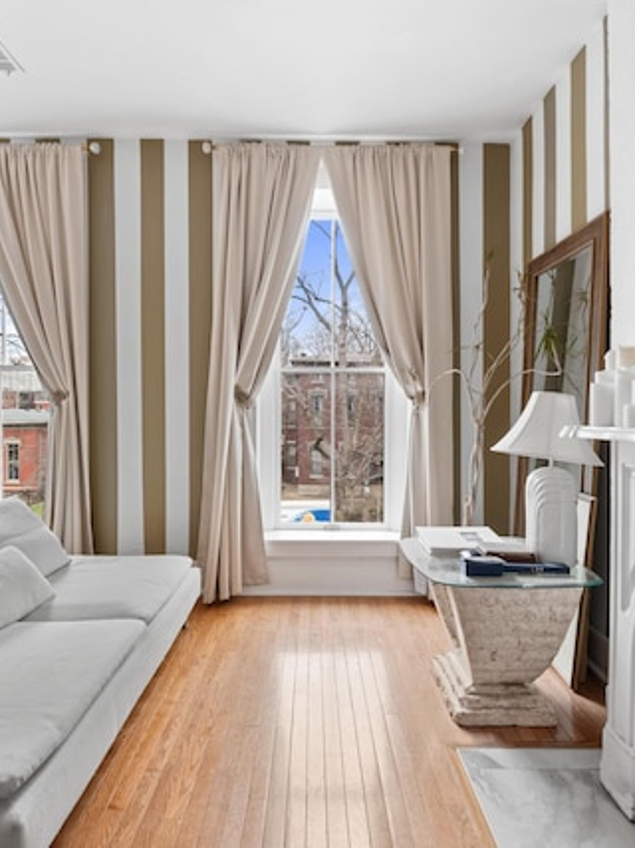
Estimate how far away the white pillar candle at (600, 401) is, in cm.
228.7
